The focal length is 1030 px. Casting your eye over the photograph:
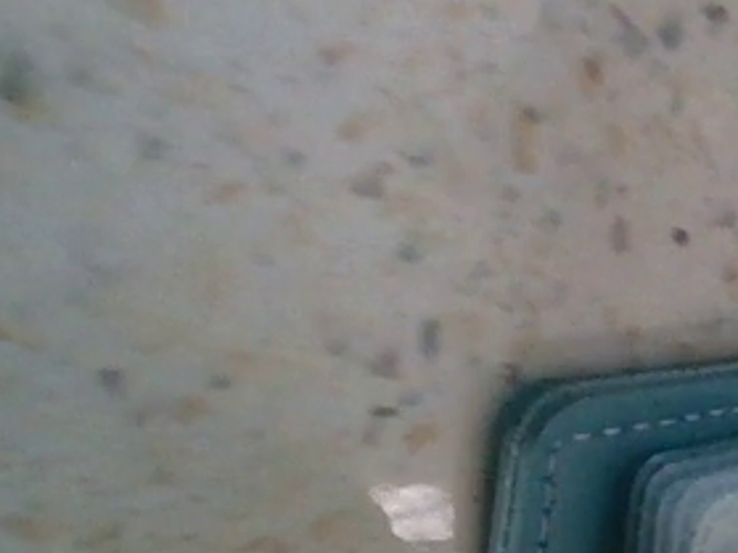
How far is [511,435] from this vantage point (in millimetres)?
81

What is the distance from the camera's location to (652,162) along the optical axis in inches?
3.29

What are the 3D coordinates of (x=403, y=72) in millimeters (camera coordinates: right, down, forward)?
(3, -13, 71)

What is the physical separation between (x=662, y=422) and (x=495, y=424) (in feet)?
0.052

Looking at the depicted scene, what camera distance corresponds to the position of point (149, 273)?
0.066m

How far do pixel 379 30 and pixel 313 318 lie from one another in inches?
0.76

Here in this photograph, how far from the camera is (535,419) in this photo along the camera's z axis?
0.080 m

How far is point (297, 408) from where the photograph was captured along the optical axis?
0.237 feet

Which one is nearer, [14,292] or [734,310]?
[14,292]

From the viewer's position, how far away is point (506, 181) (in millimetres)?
77

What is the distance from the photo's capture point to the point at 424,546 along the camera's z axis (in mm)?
80

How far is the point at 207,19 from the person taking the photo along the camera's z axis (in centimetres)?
6.5

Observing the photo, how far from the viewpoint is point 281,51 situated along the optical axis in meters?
0.067

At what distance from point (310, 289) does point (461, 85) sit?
1.8 centimetres

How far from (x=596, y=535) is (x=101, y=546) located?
4.0cm

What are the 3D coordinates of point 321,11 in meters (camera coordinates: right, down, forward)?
(-0.003, -0.016, 0.068)

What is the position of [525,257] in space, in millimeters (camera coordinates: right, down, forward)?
(12, -1, 79)

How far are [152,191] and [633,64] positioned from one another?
3.9cm

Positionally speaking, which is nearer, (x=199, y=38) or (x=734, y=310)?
(x=199, y=38)

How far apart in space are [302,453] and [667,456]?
3.3 centimetres
